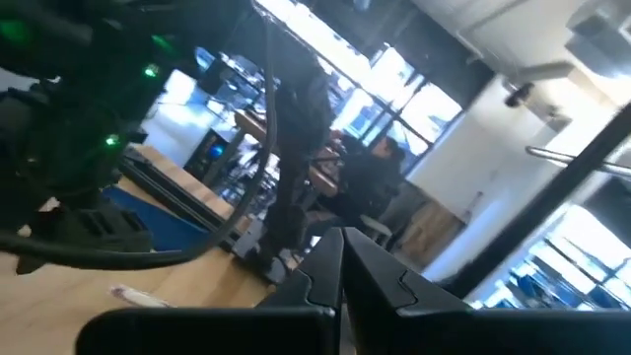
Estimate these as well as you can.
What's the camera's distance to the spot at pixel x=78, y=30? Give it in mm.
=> 180 millimeters
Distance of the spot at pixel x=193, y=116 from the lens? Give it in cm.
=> 393 centimeters
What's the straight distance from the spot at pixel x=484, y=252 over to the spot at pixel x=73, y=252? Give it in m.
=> 0.67 meters
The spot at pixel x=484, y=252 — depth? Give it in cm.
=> 64 centimeters
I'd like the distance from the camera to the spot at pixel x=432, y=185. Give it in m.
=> 4.67 meters
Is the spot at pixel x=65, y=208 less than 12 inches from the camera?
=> Yep
